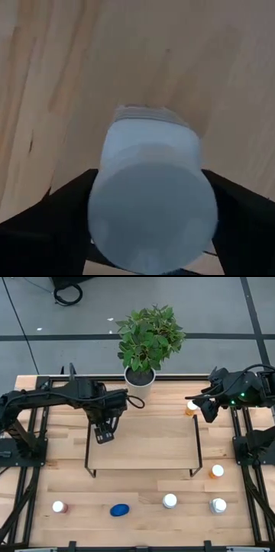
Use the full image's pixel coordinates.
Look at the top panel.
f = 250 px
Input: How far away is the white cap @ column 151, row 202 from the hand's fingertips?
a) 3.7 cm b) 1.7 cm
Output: a)
